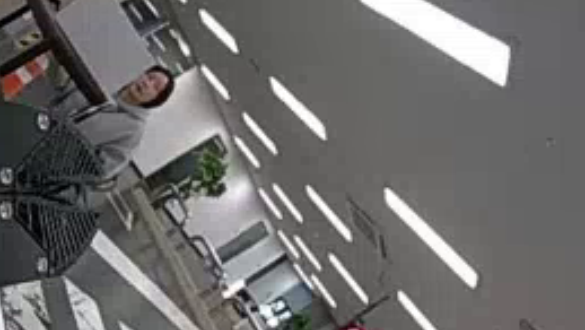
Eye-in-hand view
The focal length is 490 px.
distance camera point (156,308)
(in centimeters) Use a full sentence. In camera coordinates, point (156,308) has a depth of 514.8 centimeters.
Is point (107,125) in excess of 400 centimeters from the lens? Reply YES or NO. NO
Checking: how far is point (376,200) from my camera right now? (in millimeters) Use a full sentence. Measured from the camera, point (376,200) is 5481 millimeters away.
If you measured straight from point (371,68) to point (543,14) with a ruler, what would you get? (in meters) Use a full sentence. In the real scene, point (371,68) and point (543,14) are separated by 1.712 meters, point to point.
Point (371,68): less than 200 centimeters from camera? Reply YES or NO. NO
